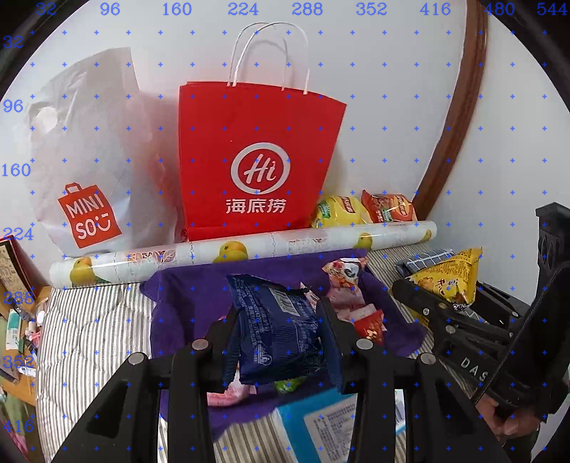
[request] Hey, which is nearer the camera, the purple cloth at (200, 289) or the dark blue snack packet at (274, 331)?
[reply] The dark blue snack packet, by the look of it.
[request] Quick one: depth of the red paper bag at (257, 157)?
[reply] The red paper bag at (257, 157) sits about 28 centimeters away.
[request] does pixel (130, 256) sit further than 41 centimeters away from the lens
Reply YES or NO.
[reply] NO
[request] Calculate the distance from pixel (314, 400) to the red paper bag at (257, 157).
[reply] Somewhere around 30 centimeters.
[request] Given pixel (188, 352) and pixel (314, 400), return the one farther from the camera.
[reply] Pixel (314, 400) is the farther one.
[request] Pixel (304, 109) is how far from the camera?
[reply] Its depth is about 25 centimeters.
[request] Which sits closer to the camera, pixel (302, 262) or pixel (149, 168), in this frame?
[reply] Pixel (149, 168) is nearer.
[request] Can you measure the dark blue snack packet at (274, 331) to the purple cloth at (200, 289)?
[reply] ~23 centimeters
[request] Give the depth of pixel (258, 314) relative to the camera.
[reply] 10 centimeters from the camera.
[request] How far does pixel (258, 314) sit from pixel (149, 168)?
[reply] It comes to 27 centimeters.
